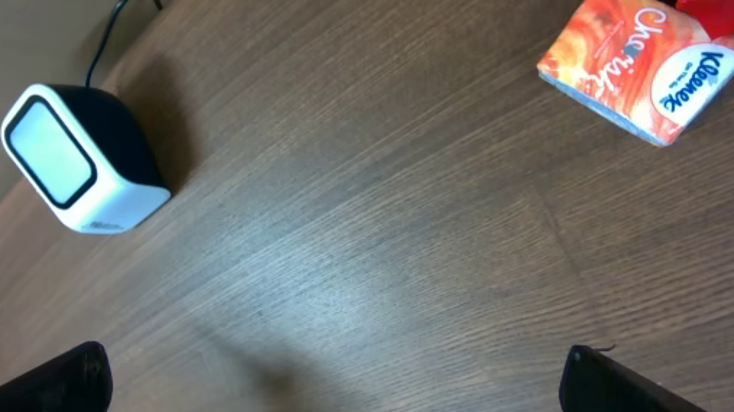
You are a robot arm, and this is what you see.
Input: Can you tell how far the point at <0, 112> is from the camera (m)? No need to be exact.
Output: 0.42 meters.
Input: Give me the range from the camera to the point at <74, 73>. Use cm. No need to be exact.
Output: 42 centimeters.
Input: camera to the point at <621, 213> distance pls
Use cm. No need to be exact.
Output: 26 centimeters.
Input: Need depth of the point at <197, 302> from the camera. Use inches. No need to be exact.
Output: 16 inches.
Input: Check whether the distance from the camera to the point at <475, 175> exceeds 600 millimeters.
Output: No.
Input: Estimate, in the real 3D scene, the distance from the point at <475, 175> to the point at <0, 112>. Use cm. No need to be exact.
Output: 44 centimeters.
